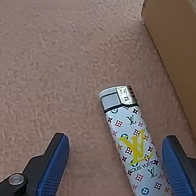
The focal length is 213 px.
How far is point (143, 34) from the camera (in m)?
0.181
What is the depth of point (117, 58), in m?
0.165
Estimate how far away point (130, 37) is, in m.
0.177
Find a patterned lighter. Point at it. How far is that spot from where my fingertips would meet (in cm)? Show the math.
Where the fingertips would meet: pixel (115, 136), depth ≈ 13.1 cm
Patterned lighter: pixel (136, 152), depth ≈ 12.2 cm
Forward = object depth - fingertip depth = 12.2 - 13.1 = -0.9 cm
Right of the fingertips ≈ 1.3 cm
Down from the fingertips ≈ 0.8 cm
Distance = sqrt(forward^2 + right^2 + down^2) = sqrt((-0.9)^2 + 1.3^2 + 0.8^2) = 1.8 cm
